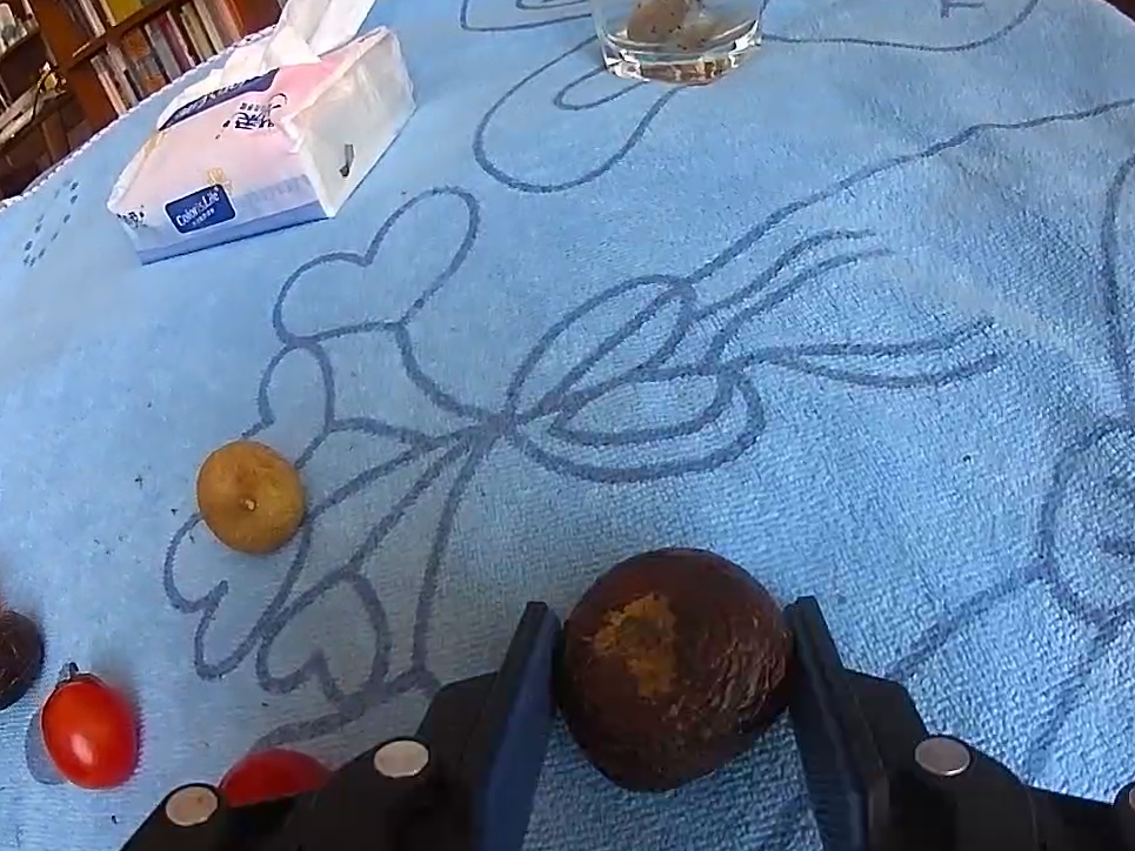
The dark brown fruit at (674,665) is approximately 3.8 cm in width.
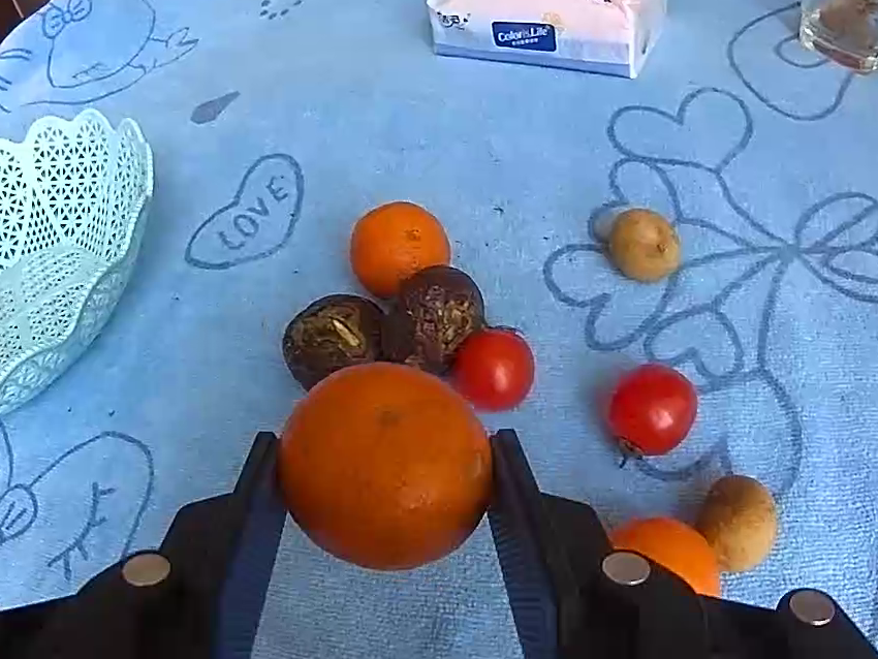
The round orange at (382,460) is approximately 3.7 cm in width.
